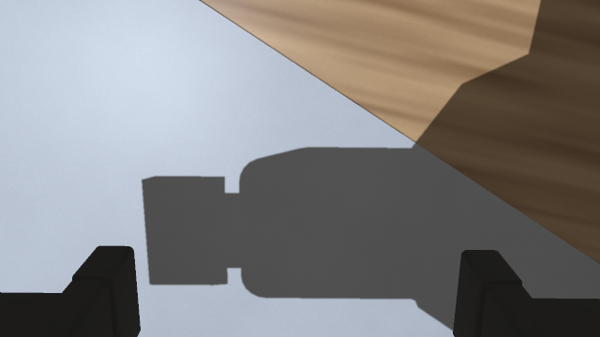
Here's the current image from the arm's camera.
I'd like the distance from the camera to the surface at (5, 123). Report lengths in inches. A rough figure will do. approximately 6 inches
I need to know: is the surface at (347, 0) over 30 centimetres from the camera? no
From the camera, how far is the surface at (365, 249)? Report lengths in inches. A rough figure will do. approximately 7 inches
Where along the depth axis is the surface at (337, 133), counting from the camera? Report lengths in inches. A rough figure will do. approximately 6 inches
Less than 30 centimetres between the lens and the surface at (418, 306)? yes
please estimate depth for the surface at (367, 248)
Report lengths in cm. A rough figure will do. approximately 17 centimetres
